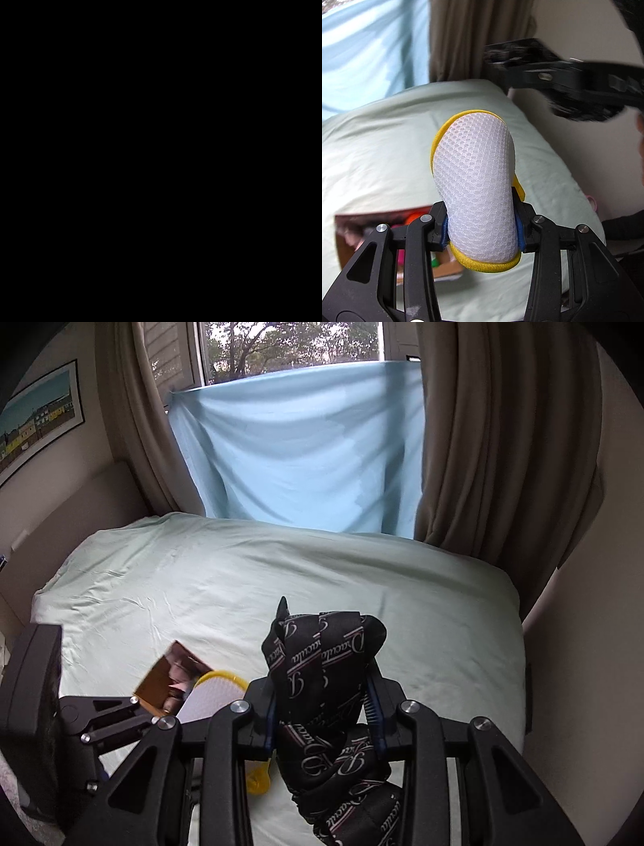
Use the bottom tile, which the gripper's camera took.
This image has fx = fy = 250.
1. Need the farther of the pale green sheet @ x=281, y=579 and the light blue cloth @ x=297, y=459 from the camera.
the light blue cloth
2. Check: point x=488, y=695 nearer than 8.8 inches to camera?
no
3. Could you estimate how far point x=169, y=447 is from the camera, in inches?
approx. 33.2 inches
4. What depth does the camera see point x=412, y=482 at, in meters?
approx. 0.748 meters
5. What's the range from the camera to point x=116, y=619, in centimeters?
approx. 63.4 centimeters
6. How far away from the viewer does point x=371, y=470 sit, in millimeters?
approx. 787 millimeters
